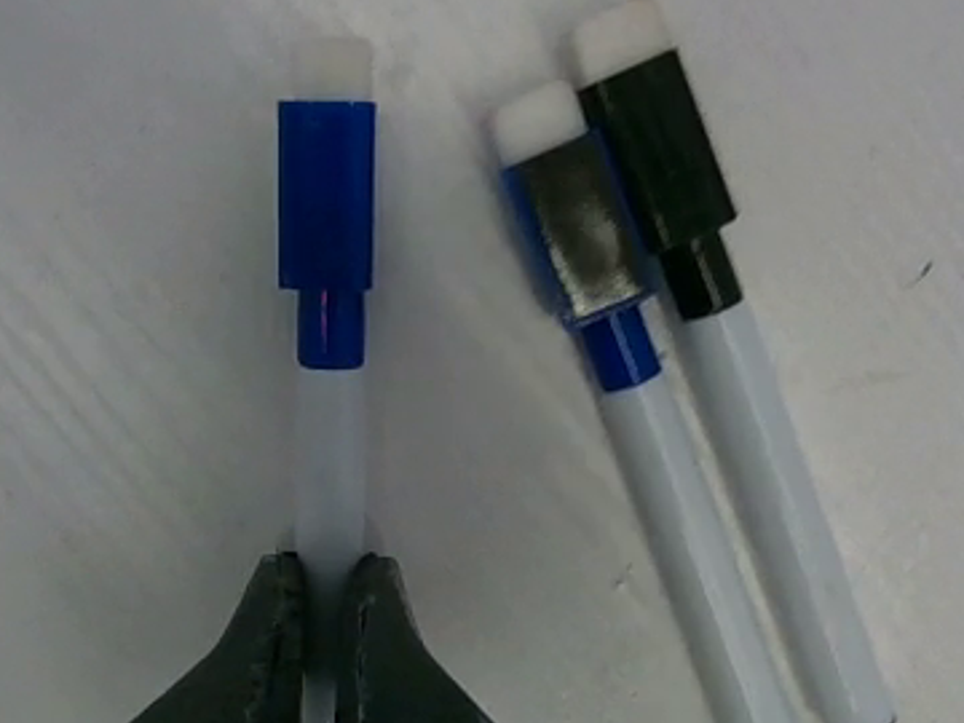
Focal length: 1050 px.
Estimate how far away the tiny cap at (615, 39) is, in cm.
13.4
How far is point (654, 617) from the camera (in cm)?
15.6
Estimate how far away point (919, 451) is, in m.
0.152
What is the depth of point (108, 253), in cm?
14.5
